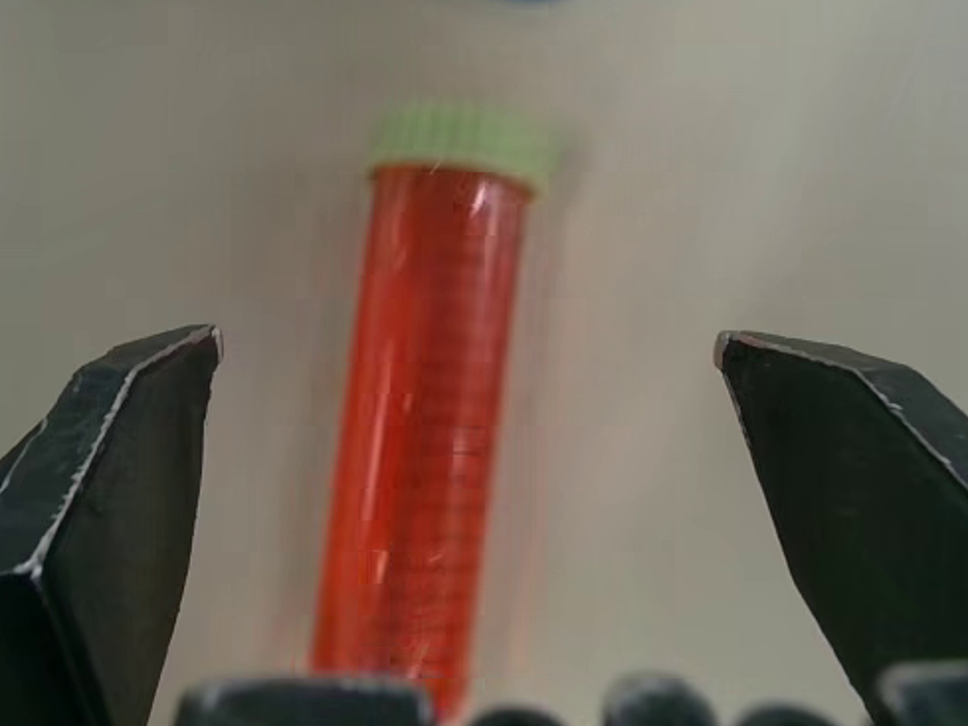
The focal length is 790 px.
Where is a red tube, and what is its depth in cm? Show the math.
Pixel: (446, 232)
Edges: (342, 428), (494, 448)
Span in pixels = sqrt((494 - 342)^2 + (448 - 428)^2) = 153 px
True span: about 2.8 cm
Depth = focal length * true span / span in pixels = 790 * 2.8 / 153 = 14.5 cm
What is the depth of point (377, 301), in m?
0.146
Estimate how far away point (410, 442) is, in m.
0.140
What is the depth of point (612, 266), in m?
0.164
